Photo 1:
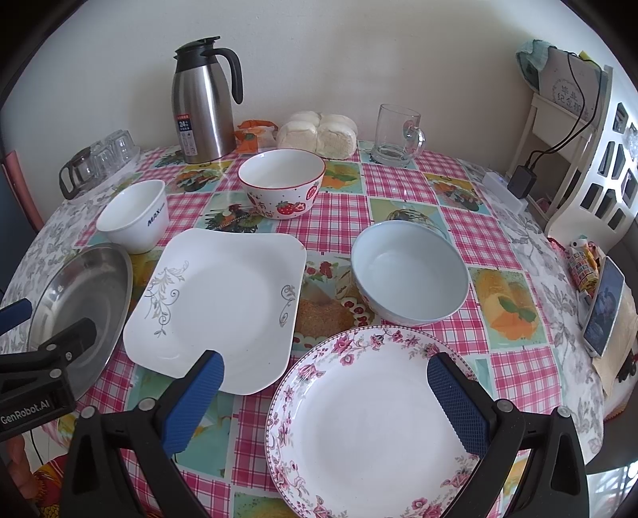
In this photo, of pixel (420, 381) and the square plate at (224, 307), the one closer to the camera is pixel (420, 381).
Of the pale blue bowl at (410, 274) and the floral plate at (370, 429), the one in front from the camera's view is the floral plate.
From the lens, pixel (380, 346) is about 20.2 centimeters away.
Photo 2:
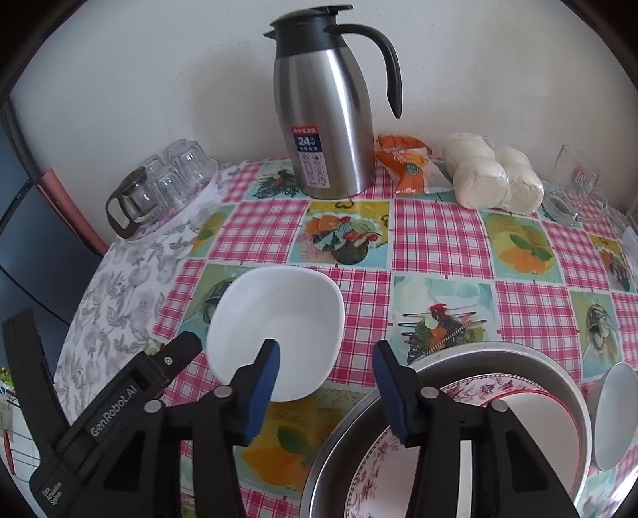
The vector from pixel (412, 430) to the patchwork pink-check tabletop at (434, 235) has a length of 25.7 centimeters.
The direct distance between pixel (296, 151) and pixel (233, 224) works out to 14.4 centimeters.
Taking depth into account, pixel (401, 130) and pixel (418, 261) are 27.9 centimeters apart.
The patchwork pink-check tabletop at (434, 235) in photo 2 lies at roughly 27.3 centimeters from the camera.
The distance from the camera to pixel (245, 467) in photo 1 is 14.5 centimeters.
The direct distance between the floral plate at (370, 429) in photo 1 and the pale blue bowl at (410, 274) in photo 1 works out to 15.4 centimeters.
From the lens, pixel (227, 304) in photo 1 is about 22.9 centimeters away.
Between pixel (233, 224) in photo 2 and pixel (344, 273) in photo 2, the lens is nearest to pixel (344, 273) in photo 2.
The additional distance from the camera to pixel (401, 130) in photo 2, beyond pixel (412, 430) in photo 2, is 30.8 centimeters.
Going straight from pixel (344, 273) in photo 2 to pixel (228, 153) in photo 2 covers 43.0 centimeters.
